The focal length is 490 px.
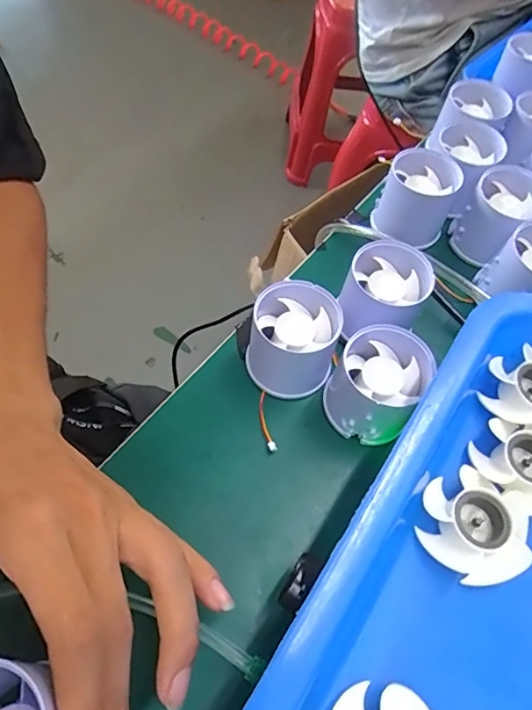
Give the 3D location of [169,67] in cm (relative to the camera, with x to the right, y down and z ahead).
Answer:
(-39.0, -116.7, 202.4)

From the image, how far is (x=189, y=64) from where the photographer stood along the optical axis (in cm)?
196.4

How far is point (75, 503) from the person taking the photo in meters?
0.190

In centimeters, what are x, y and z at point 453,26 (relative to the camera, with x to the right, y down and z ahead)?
(29.1, -50.9, 77.4)

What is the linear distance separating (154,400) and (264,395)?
19.5cm

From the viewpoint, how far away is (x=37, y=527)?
0.172 m

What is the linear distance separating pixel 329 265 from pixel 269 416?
13.8 cm

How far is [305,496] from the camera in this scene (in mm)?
281

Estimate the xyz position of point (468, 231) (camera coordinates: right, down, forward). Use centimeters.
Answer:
(15.3, -9.3, 37.2)

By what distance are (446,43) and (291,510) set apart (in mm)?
824

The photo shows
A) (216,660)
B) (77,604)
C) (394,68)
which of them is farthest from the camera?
(394,68)

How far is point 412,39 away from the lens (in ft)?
2.624

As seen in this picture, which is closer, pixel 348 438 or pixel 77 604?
pixel 77 604

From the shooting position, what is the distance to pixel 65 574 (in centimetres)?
16.8

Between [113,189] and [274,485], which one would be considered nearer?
[274,485]

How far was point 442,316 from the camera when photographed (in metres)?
0.347

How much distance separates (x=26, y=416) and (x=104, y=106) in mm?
2311

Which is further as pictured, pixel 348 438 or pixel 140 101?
pixel 140 101

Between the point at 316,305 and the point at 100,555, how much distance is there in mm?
184

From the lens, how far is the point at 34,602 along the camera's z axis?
0.163m

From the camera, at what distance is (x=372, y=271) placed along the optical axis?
12.68 inches

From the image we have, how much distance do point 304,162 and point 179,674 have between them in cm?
141.1

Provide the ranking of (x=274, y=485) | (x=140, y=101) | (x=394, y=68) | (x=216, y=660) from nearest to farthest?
(x=216, y=660) < (x=274, y=485) < (x=394, y=68) < (x=140, y=101)
